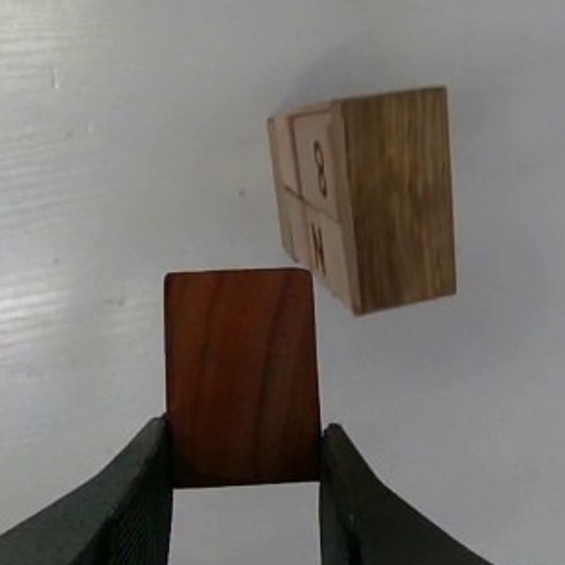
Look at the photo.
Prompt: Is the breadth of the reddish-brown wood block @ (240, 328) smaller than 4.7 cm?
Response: Yes.

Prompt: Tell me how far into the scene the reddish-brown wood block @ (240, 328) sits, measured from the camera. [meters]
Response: About 0.152 m.

